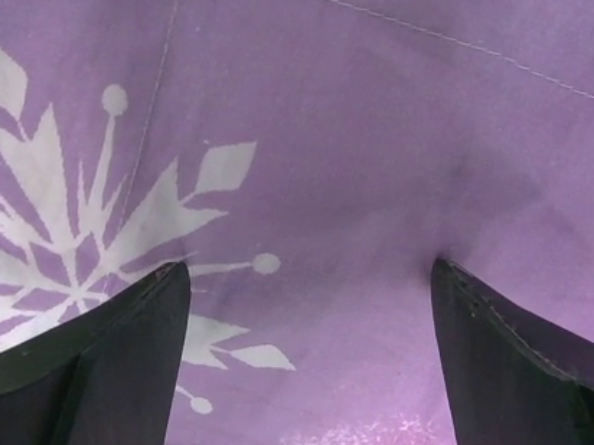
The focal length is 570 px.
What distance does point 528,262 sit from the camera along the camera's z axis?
142 mm

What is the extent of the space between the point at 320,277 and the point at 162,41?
2.74 inches

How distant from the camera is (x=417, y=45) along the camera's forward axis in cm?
11.9

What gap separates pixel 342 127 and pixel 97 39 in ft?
0.190

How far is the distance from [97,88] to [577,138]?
0.110m

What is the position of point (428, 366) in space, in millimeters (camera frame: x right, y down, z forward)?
(38, 41, 162)

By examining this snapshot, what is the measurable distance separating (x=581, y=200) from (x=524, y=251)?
0.060 feet

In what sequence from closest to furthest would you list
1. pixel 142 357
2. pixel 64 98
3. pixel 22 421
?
pixel 22 421
pixel 142 357
pixel 64 98

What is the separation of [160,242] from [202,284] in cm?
1.6

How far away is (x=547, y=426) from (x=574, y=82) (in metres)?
0.077

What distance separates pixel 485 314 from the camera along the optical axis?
104 mm

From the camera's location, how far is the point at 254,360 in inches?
6.52

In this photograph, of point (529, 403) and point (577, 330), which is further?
point (577, 330)

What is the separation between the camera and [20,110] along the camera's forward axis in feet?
0.439

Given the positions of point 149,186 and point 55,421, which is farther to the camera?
point 149,186

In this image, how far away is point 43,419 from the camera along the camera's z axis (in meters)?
0.072

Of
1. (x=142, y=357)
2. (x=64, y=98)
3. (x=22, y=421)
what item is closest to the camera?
(x=22, y=421)

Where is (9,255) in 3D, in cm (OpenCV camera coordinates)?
(-7.9, 0.9, 15.6)

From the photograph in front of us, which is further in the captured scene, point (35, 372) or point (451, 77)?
point (451, 77)

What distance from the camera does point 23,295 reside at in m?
0.162

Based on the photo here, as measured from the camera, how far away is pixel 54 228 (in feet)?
0.491

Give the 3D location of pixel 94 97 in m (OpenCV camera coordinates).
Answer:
(-0.047, -0.029, 0.130)

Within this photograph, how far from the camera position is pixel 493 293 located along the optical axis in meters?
0.117
